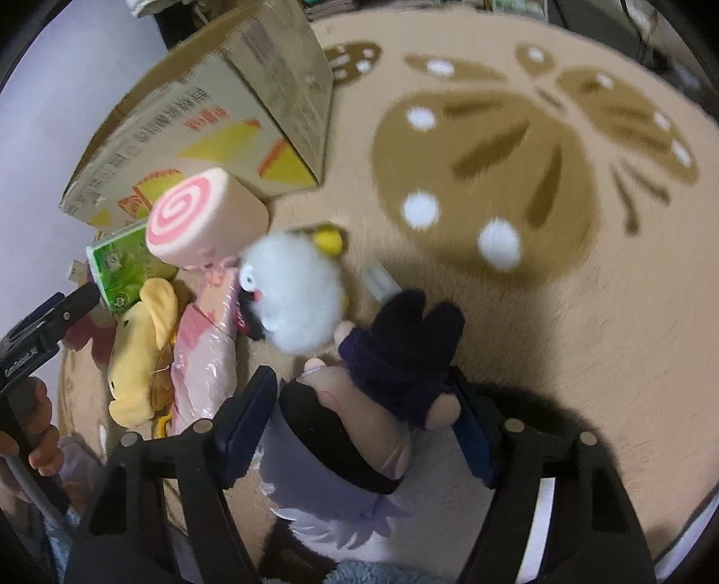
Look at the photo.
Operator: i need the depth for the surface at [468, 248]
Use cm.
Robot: Maybe 13.2 cm.
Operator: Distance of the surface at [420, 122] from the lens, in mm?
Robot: Maybe 160 mm.
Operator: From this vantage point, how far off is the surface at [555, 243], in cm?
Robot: I'd say 11.8 cm.
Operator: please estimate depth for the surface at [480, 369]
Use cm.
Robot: 11.5 cm from the camera.
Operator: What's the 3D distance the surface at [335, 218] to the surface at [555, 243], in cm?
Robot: Straight line: 12.6 cm.
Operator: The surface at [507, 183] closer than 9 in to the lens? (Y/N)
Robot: Y.
